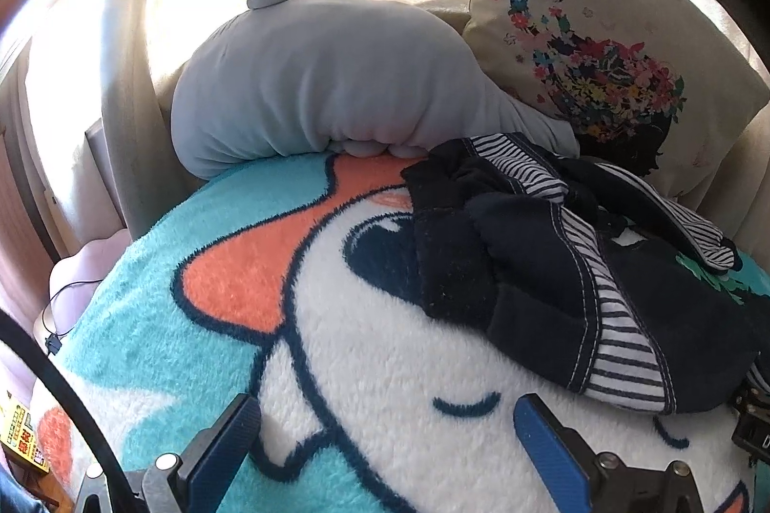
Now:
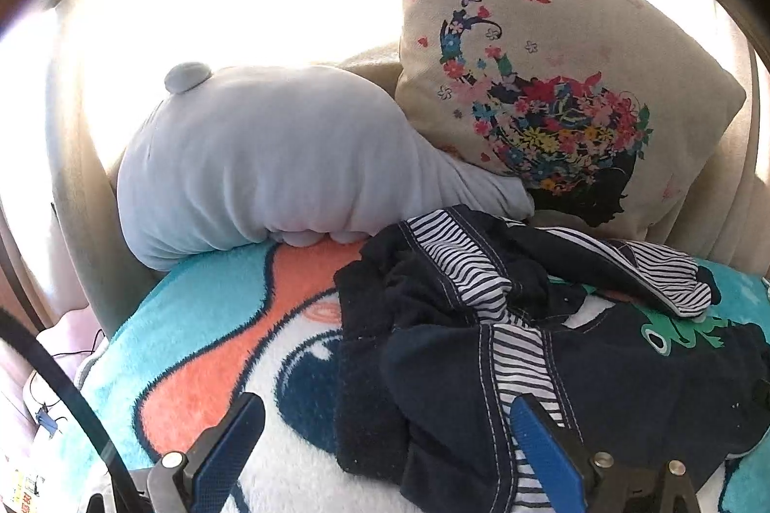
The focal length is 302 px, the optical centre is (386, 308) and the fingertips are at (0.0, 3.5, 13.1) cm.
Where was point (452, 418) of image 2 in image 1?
[541, 258]
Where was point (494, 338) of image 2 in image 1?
[561, 215]
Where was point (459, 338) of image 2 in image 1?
[534, 203]
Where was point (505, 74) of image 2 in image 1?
[564, 31]
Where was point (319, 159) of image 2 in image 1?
[399, 70]
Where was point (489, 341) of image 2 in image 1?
[558, 214]
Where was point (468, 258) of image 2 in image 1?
[529, 165]
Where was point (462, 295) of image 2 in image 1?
[526, 188]
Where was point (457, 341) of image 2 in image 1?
[533, 205]
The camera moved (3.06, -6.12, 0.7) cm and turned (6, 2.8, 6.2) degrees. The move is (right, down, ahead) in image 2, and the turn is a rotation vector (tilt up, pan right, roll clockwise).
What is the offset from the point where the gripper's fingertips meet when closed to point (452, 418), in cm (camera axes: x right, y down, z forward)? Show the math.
In image 1: (541, 258)
Lens distortion: too large to triangulate
Depth ~ 11.3 cm
Right of the camera ~ 2.6 cm
Down from the camera ~ 4.4 cm
From the fingertips = (right, down, depth) - fingertips = (2.6, 4.4, 11.3) - (0.0, 3.5, 13.1) = (2.6, 0.9, -1.8) cm
Between the fingers? maybe
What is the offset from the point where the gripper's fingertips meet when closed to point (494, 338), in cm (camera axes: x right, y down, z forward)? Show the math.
In image 1: (561, 215)
Lens distortion: too large to triangulate
Depth ~ 14.3 cm
Right of the camera ~ 5.4 cm
Down from the camera ~ 1.5 cm
From the fingertips = (right, down, depth) - fingertips = (5.4, 1.5, 14.3) - (0.0, 3.5, 13.1) = (5.4, -2.0, 1.2) cm
Between the fingers? no
